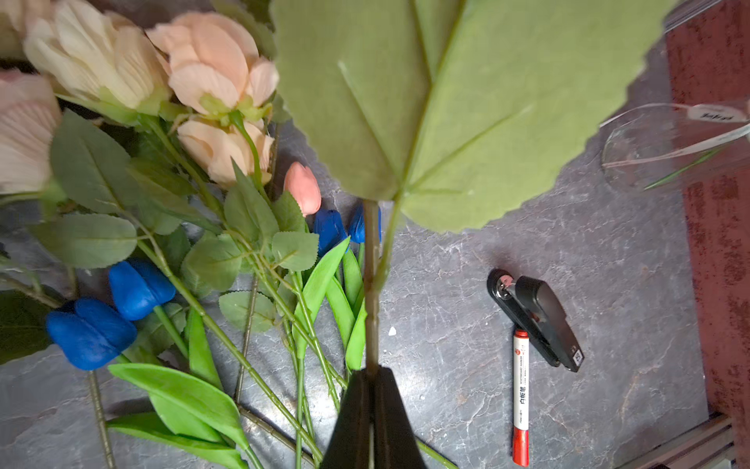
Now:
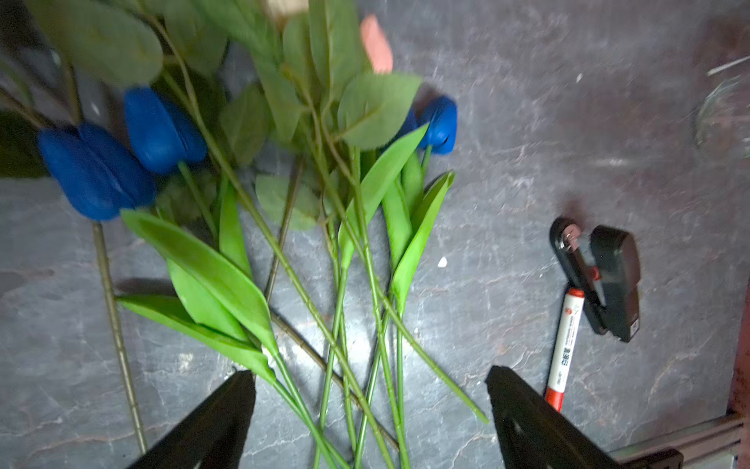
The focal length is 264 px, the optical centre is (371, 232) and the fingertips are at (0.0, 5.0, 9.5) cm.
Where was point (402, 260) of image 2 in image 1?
[350, 342]
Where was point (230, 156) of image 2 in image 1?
[194, 292]
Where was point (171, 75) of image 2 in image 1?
[144, 243]
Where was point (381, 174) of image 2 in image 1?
[318, 280]
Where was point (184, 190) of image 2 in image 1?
[160, 325]
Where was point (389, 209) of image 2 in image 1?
[332, 301]
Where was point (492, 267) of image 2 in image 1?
[439, 326]
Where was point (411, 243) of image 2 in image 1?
[355, 326]
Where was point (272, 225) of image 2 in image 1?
[237, 333]
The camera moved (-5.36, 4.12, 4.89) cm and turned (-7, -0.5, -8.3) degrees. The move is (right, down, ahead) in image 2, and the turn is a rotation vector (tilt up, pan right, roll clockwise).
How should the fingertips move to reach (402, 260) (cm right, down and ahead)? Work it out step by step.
Same point in image 1: (350, 342)
Lens distortion: small
Corrected for the turn = (350, 342) rotated by (7, 0.5, 8.3) degrees = (340, 302)
Parallax in x = 340 - 402 = -62 px
Pixels from centre = 340 - 371 = -31 px
Depth = (focal length * move right - pixels from centre * move ahead) / parallax = (264 * (-5.36) - (-31) * 4.89) / (-62) = (-1415.04 - (-151.59)) / (-62) = -1263.45 / (-62) = 20.4 cm
Right of the camera ~ 2.4 cm
Down from the camera ~ 2.0 cm
From the fingertips = (right, down, depth) - fingertips = (2.4, 2.0, 20.4) - (0.0, 5.0, 9.5) = (2.4, -3.0, 10.9) cm
Is that point where the fingertips would close? no
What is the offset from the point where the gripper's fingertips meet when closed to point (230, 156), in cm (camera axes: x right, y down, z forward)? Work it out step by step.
Same point in image 1: (194, 292)
Lens distortion: small, but non-square pixels can throw off triangulation
Estimated depth ~ 16.7 cm
Right of the camera ~ -8.9 cm
Down from the camera ~ -4.5 cm
From the fingertips = (right, down, depth) - fingertips = (-8.9, -4.5, 16.7) - (0.0, 5.0, 9.5) = (-8.9, -9.5, 7.2) cm
Is that point where the fingertips would close? no
